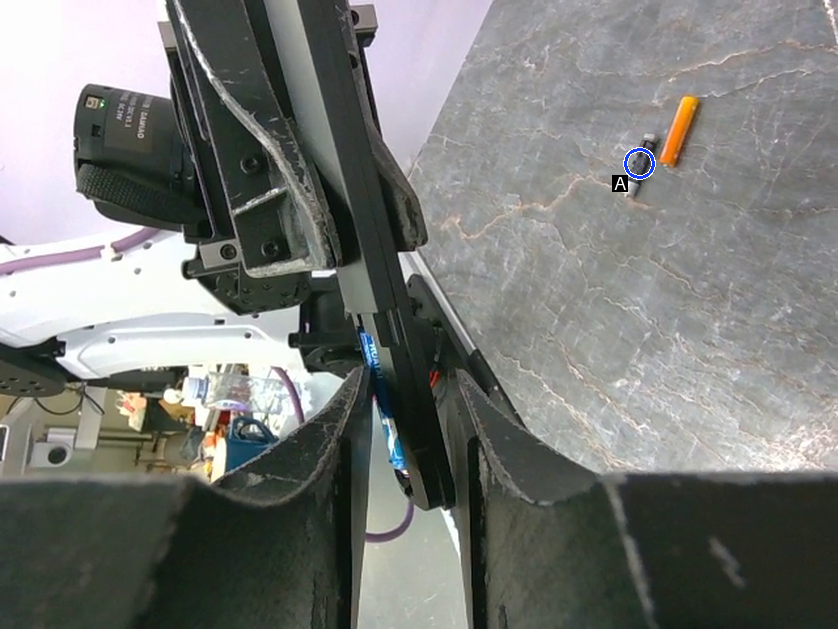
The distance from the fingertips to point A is 28 cm.
